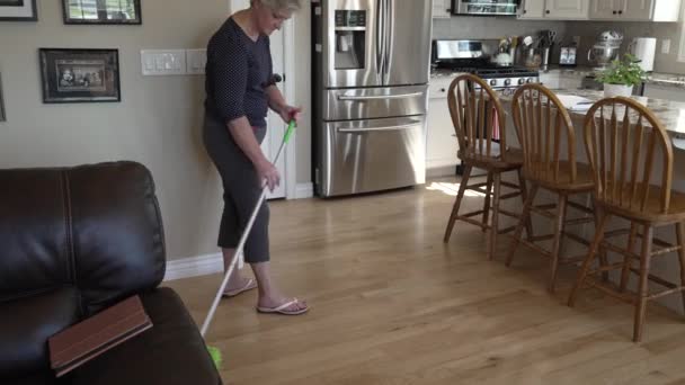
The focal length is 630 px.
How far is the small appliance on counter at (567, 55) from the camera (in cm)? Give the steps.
Edges: (568, 45), (568, 66)
True size ≈ 19.5 cm
Size in the image = 66 - 45 = 21 px
Distance from the camera = focal length · true size / size in the image = 630 · 19.5 / 21 = 585.0 cm
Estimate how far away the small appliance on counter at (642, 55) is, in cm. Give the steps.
Edges: (646, 37), (646, 72)
True size ≈ 29.0 cm
Size in the image = 72 - 37 = 35 px
Distance from the camera = focal length · true size / size in the image = 630 · 29.0 / 35 = 522.0 cm
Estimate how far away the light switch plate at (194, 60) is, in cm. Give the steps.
Edges: (196, 48), (196, 74)
True size ≈ 11.9 cm
Size in the image = 74 - 48 = 26 px
Distance from the camera = focal length · true size / size in the image = 630 · 11.9 / 26 = 288.3 cm
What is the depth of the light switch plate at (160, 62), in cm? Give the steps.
Edges: (140, 62), (186, 62)
True size ≈ 20.6 cm
Size in the image = 186 - 140 = 46 px
Distance from the camera = focal length · true size / size in the image = 630 · 20.6 / 46 = 282.1 cm
